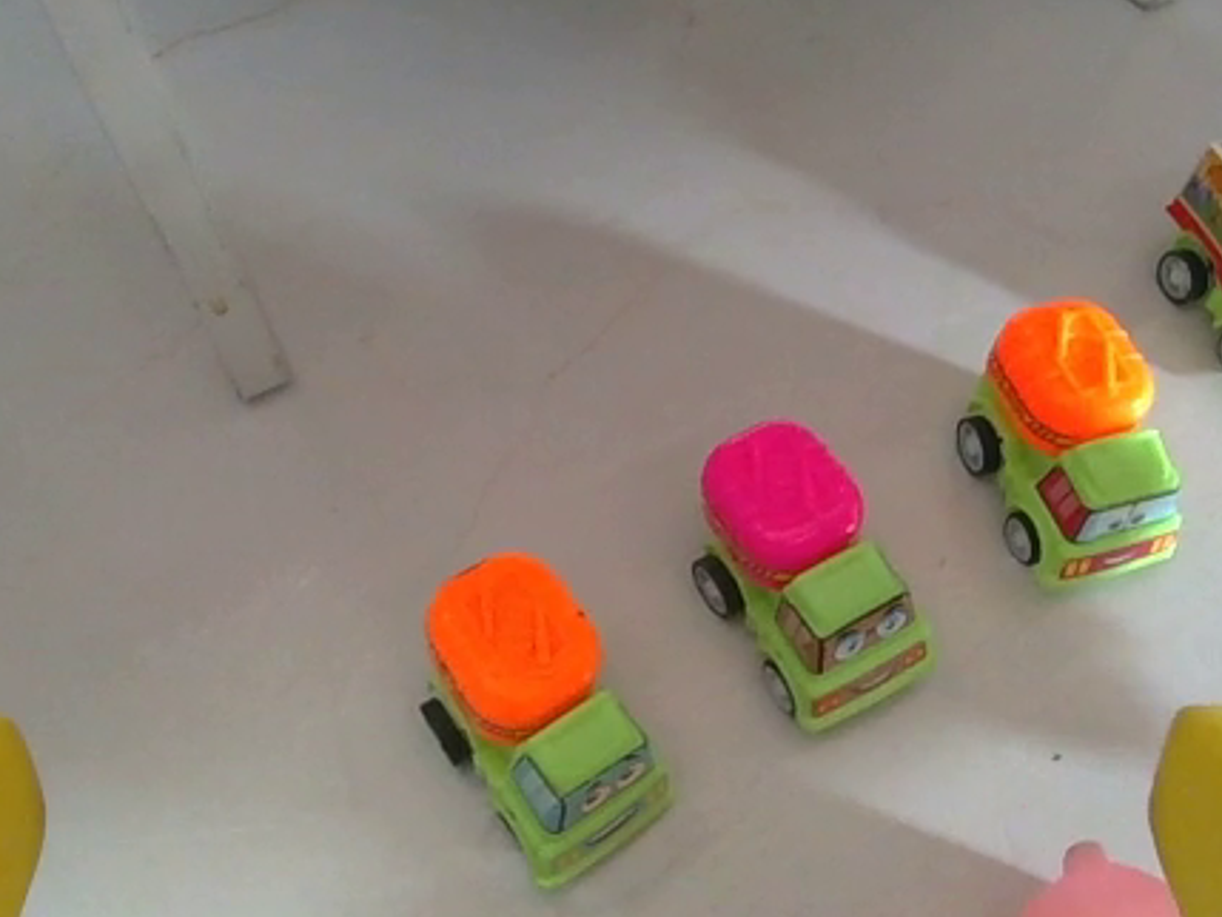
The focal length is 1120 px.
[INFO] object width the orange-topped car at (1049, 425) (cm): 3.7
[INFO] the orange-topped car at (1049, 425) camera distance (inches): 8.5
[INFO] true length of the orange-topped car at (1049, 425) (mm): 54
